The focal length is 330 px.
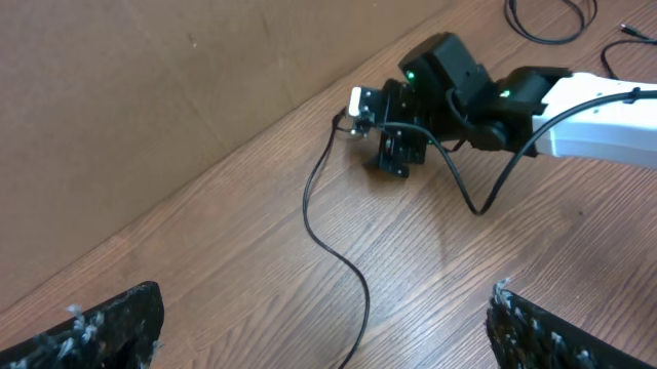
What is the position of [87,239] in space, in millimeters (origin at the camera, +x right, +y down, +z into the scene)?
(-395, 89, 540)

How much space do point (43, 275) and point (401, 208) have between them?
1.936 ft

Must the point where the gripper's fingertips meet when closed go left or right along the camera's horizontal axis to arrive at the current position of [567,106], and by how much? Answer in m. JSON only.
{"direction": "right", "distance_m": 0.201}

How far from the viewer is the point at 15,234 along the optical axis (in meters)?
0.450

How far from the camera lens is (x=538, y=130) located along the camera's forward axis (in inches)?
11.56

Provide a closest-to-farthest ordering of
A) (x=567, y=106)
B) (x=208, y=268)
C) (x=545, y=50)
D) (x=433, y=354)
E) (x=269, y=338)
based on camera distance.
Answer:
(x=567, y=106) < (x=433, y=354) < (x=269, y=338) < (x=208, y=268) < (x=545, y=50)

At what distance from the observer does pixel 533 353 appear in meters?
0.077

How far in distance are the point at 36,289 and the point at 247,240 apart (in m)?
0.363

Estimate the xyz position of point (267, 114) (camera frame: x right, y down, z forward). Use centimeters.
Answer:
(-11.0, -12.6, 59.3)

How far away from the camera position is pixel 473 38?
0.649m

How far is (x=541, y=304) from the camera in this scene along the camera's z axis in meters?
0.456

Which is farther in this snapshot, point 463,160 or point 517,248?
point 463,160

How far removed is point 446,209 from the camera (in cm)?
52.3

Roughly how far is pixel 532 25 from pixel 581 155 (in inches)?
19.10

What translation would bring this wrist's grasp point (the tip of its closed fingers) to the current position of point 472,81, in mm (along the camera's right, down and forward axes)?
(155, -145, 262)

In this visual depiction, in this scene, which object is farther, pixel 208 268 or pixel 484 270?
pixel 208 268

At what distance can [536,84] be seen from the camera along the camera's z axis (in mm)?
308

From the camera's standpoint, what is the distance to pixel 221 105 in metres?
0.512

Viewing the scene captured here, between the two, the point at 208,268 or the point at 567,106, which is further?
the point at 208,268

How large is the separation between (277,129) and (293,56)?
0.137m

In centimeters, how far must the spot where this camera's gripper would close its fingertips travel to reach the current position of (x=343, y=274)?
42.0

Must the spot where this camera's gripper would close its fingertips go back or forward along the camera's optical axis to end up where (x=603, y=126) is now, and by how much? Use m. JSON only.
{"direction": "forward", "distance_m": 0.167}

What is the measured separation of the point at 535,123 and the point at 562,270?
11.32 inches

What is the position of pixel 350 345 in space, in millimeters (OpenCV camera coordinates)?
(29, 225, 463)

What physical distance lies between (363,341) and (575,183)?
1.328 feet

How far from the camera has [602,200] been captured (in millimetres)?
501

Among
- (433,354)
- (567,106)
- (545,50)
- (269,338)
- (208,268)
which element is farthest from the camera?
(545,50)
